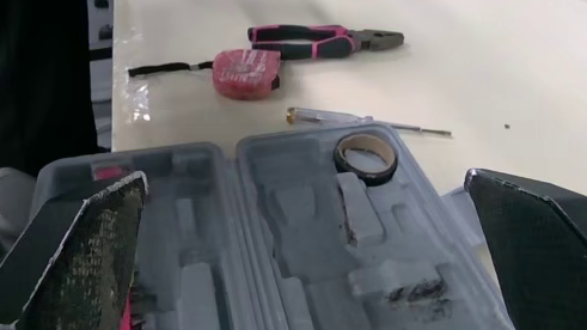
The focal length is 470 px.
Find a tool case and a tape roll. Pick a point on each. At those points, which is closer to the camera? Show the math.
Tool case: at (322, 294), depth: about 25.0 cm
Tape roll: at (364, 142), depth: about 33.7 cm
Compare the depths: 25.0 < 33.7
Closer to the camera: tool case
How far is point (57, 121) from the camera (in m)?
0.88
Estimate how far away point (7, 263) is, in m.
0.06
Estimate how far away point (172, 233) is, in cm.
28.1
